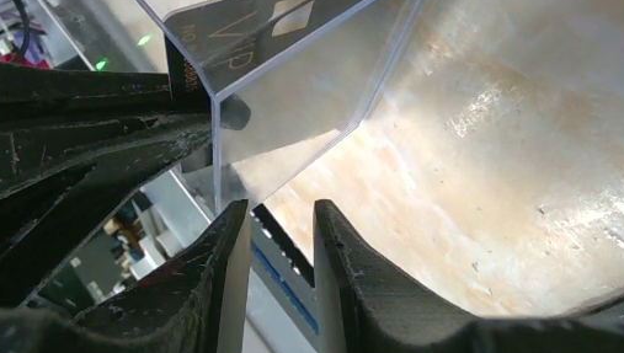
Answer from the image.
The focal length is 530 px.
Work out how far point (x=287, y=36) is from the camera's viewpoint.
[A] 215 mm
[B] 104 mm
[B] 104 mm
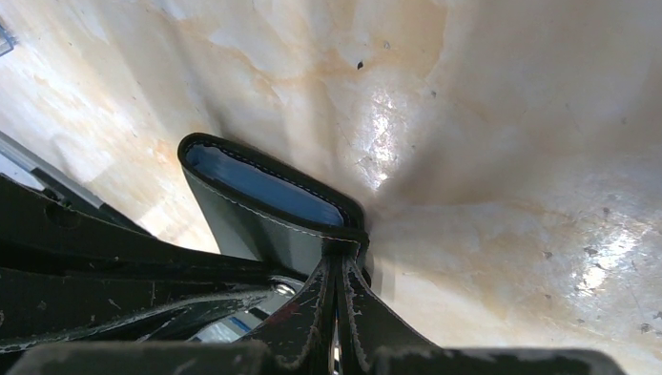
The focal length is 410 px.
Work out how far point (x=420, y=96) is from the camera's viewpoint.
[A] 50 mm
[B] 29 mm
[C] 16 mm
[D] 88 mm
[D] 88 mm
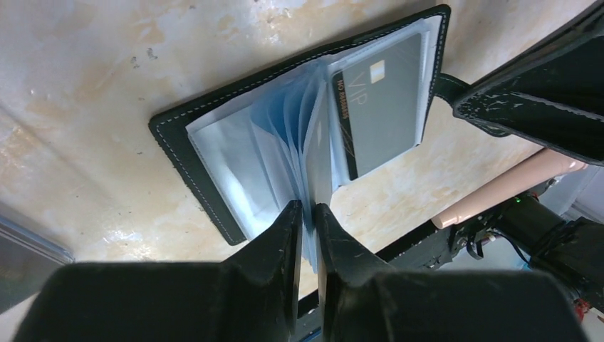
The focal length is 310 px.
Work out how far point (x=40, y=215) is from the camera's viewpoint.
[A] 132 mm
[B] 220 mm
[A] 132 mm
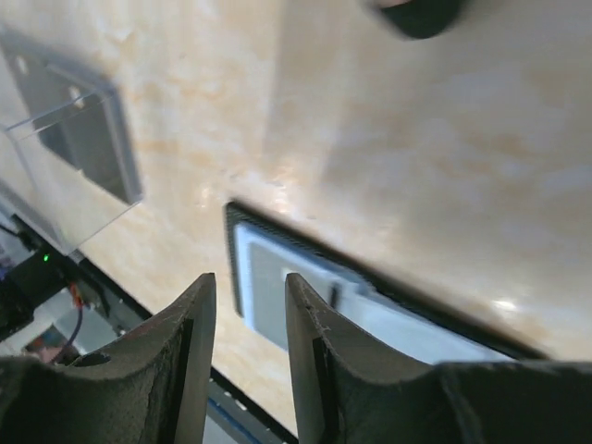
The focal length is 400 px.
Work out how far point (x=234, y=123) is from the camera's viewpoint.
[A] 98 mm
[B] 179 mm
[B] 179 mm
